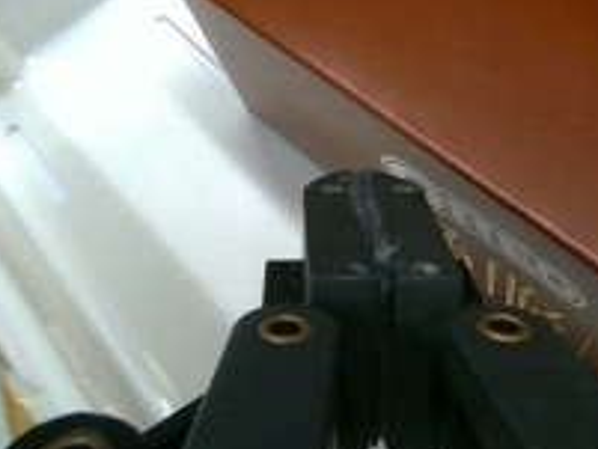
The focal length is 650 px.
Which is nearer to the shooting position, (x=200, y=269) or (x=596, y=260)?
(x=596, y=260)

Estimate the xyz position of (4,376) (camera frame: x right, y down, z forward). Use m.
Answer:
(-0.067, 0.035, 0.150)

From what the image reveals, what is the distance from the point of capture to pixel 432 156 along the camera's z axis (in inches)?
3.90

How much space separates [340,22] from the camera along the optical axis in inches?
4.44

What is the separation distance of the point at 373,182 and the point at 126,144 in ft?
0.350

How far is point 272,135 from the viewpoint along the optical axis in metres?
0.172

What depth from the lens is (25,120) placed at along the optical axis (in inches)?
7.64

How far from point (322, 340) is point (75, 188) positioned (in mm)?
130

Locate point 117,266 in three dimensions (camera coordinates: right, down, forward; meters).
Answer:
(-0.046, 0.010, 0.165)

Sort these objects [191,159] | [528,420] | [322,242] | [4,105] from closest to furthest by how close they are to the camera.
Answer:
[528,420], [322,242], [191,159], [4,105]

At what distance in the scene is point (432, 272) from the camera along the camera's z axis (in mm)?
75

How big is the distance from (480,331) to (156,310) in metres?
0.103

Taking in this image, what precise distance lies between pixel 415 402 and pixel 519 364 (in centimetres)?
1.8

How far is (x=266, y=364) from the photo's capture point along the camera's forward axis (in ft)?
0.214

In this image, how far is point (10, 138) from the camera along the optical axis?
192 millimetres

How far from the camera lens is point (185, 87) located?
0.614 ft

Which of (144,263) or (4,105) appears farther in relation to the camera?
(4,105)

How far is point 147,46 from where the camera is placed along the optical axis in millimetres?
198

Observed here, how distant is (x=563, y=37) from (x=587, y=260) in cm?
3.8

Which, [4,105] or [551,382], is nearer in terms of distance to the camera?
[551,382]

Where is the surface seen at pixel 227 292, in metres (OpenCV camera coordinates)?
(-0.017, 0.016, 0.155)

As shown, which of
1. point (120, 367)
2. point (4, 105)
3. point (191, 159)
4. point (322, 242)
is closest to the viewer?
point (322, 242)

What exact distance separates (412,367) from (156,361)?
8.8 centimetres
